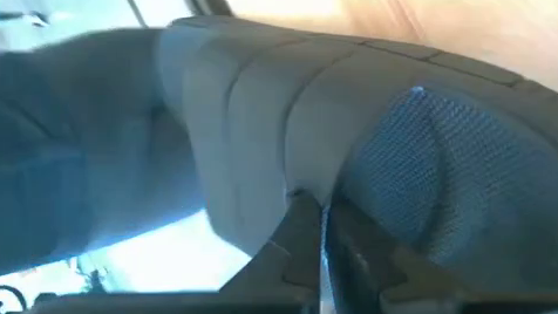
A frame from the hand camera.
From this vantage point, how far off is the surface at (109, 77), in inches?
20.5
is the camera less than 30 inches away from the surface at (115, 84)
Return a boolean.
true
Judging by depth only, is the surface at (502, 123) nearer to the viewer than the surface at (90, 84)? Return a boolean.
true
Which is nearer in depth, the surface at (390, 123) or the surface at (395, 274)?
surface at (395, 274)
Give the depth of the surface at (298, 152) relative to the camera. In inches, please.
4.7
